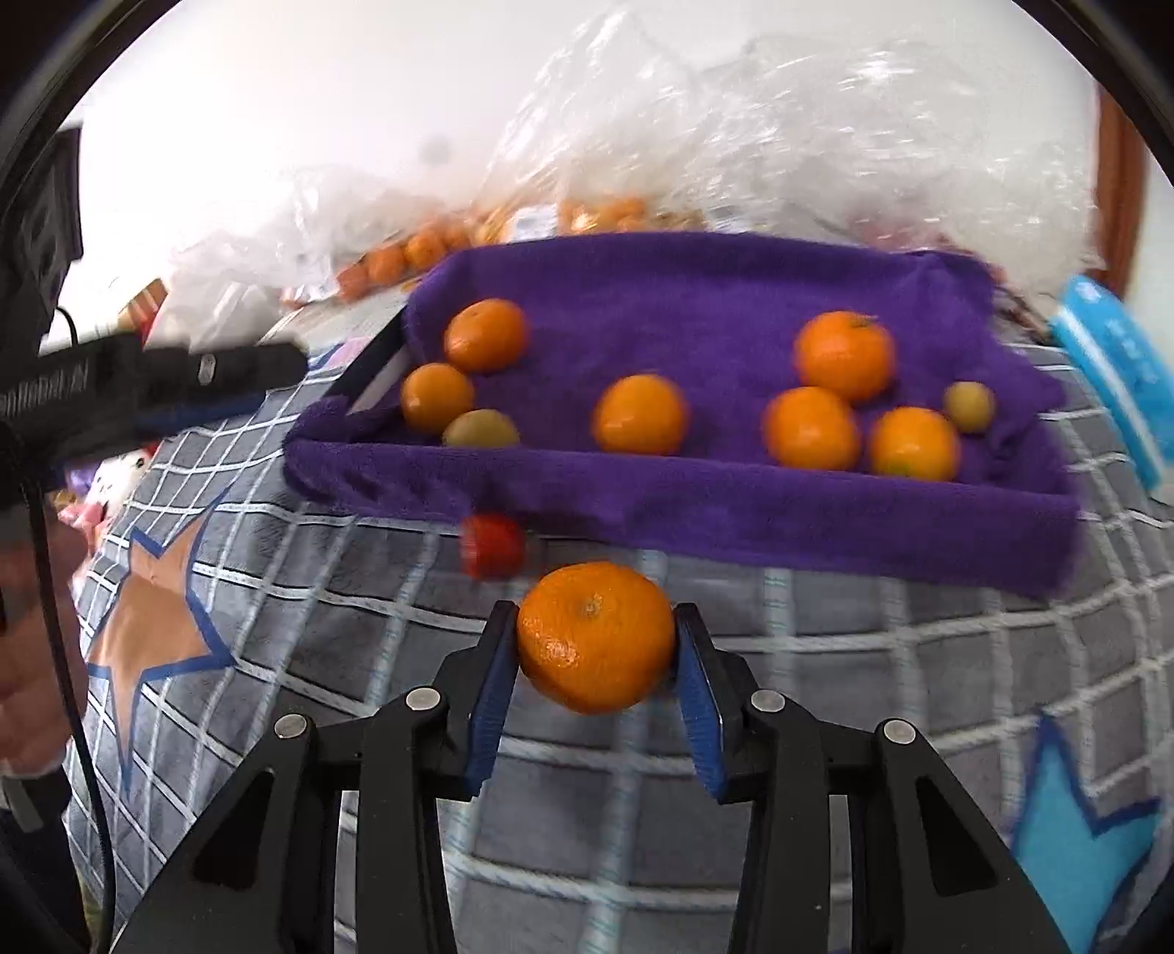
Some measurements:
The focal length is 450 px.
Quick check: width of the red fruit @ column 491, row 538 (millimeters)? 21 millimeters
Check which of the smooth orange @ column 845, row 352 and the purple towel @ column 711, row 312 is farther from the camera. the purple towel
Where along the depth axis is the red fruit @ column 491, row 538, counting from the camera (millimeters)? 139 millimeters
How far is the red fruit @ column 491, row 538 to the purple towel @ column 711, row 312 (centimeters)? 17.9 centimeters
